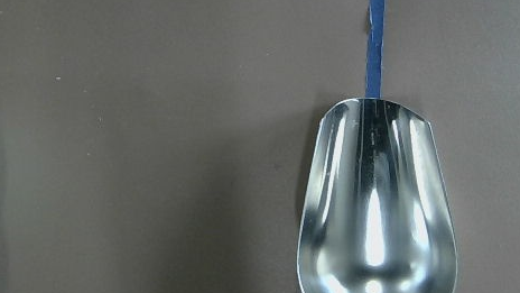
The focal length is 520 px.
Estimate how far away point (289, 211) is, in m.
0.352
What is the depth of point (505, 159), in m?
0.344
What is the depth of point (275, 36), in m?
0.348
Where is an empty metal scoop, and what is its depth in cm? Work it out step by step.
Pixel: (379, 240)
Endpoints: (299, 223), (452, 223)
Span in the image = 452 - 299 = 153 px
Real span: about 9.6 cm
Distance = focal length * real span / span in the image = 520 * 9.6 / 153 = 32.6 cm
